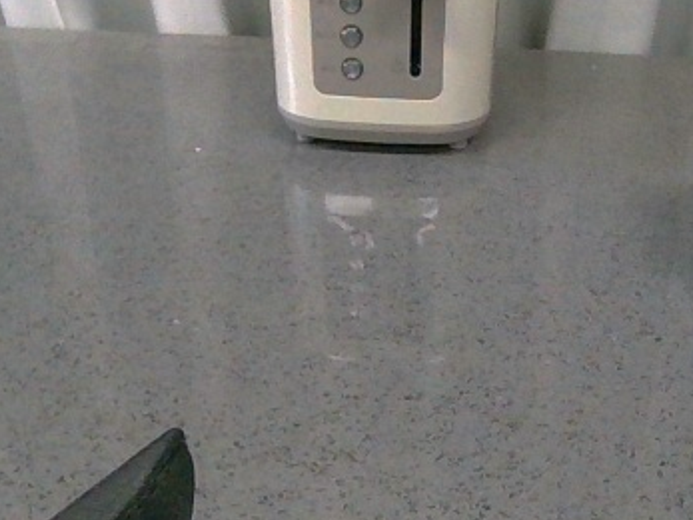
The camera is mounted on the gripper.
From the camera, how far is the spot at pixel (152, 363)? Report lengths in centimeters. 36.1cm
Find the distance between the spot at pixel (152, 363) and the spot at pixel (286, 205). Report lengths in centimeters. 16.3cm
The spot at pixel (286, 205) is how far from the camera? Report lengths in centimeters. 49.6cm
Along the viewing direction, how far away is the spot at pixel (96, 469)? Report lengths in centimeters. 30.4cm
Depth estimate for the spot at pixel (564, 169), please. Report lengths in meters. 0.534m
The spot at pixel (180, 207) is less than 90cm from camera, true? Yep
